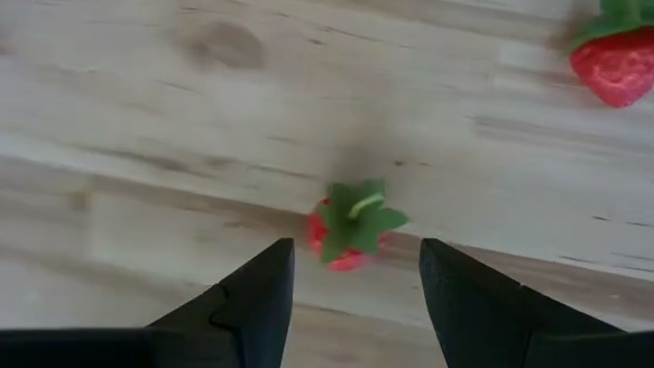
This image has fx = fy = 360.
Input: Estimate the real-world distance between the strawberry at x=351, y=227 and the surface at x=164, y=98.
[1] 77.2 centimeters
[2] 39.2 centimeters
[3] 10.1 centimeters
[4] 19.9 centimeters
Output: [3]
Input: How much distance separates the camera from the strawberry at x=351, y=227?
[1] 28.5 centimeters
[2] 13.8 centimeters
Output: [2]
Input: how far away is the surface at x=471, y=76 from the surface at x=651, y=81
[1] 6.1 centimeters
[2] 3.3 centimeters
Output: [1]
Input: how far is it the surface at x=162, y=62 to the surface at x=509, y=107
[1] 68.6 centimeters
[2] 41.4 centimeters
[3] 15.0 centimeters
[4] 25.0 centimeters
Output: [3]
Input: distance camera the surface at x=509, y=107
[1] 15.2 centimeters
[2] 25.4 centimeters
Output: [1]
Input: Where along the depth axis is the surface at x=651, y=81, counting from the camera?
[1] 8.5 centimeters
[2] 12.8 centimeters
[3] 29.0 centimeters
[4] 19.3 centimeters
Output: [2]
